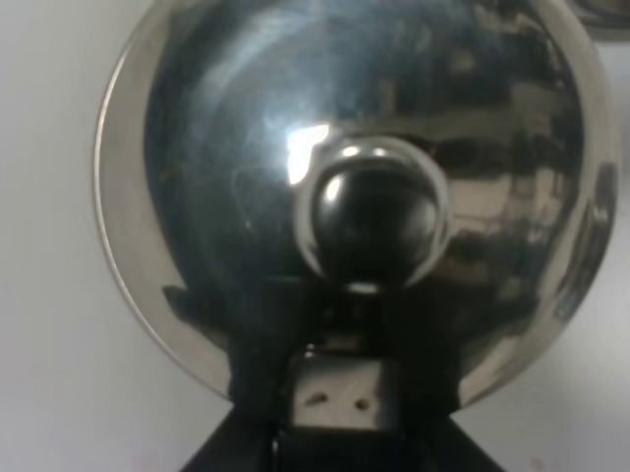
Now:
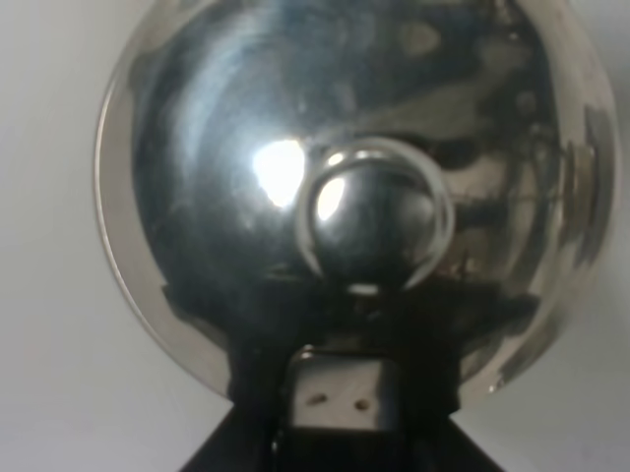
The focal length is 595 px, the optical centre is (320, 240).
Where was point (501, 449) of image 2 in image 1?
hidden
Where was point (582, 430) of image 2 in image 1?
[479, 423]
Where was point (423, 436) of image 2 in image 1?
on the gripper
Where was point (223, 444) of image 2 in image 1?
on the gripper
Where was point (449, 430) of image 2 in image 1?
on the gripper
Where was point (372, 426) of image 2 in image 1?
moved
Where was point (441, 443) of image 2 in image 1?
on the gripper
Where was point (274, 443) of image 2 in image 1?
on the gripper
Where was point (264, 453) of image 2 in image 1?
on the gripper
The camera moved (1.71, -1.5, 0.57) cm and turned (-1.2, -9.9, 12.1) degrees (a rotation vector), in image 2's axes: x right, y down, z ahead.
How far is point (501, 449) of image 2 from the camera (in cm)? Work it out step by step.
Same point in image 1: hidden, so can't triangulate
Estimated depth ≈ 19.0 cm
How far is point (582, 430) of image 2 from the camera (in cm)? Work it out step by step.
Same point in image 1: (479, 423)
Lens distortion: small
Corrected for the turn = (479, 423) rotated by (1.2, 9.9, -12.1) degrees = (631, 371)
Shift in y = 371 - 430 = -59 px
Pixels from centre = 371 - 240 = 131 px
Depth = (focal length · move down - pixels from centre · move ahead) / shift = (595 · (-1.5) - 131 · 0.57) / (-59) = (-892.5 - 74.67) / (-59) = -967.17 / (-59) = 16.4 cm
